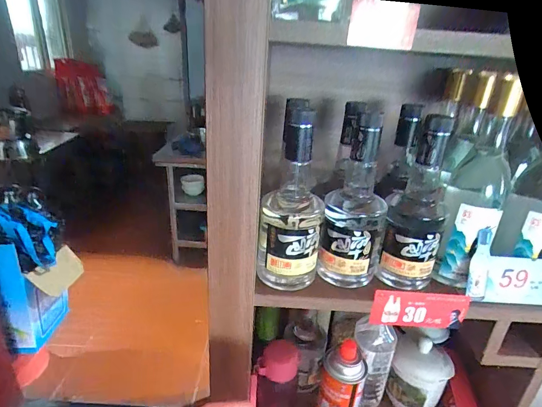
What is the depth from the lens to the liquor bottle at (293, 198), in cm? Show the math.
Opposite edges: (303, 100), (283, 291)
Actual size across the view ≈ 24.1 cm
Size in the image = √((303 − 283)² + (291 − 100)²) = 192 px
Focal length ≈ 340 px
Depth = focal length × actual size ÷ size in the image = 340 × 24.1 ÷ 192 = 42.7 cm
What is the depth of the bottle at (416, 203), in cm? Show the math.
Opposite edges: (435, 114), (403, 289)
Actual size across the view ≈ 23.2 cm
Size in the image = √((435 − 403)² + (289 − 114)²) = 178 px
Depth = focal length × actual size ÷ size in the image = 340 × 23.2 ÷ 178 = 44.3 cm
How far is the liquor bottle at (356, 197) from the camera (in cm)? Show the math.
Opposite edges: (367, 106), (346, 287)
Actual size across the view ≈ 23.6 cm
Size in the image = √((367 − 346)² + (287 − 106)²) = 182 px
Depth = focal length × actual size ÷ size in the image = 340 × 23.6 ÷ 182 = 44.1 cm
